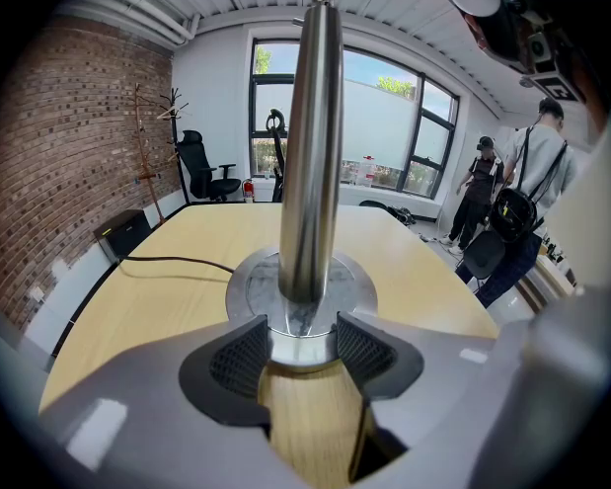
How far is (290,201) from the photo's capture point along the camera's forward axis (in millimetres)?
94

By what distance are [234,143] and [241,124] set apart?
0.272 m

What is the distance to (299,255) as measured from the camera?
0.372 ft

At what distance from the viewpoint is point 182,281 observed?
0.533ft

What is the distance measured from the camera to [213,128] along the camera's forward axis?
152.6 cm

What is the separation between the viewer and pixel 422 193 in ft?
8.264

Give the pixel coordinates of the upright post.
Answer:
[309, 143]

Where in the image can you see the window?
(432, 142)

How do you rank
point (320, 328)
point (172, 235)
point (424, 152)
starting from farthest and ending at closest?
1. point (424, 152)
2. point (172, 235)
3. point (320, 328)

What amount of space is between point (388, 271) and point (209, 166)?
2423 mm

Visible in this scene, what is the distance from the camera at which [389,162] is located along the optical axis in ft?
7.166

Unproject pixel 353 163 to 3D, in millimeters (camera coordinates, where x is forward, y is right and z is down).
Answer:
(2179, 786, -1313)

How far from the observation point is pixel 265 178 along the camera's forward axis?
2.278 meters

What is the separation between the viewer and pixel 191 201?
2021mm

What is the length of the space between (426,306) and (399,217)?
2117mm

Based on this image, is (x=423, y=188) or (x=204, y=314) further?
(x=423, y=188)

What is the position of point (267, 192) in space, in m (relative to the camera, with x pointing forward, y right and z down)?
(2.171, -0.589, -0.804)

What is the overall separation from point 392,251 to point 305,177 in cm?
23.9

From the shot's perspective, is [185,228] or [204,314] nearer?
[204,314]
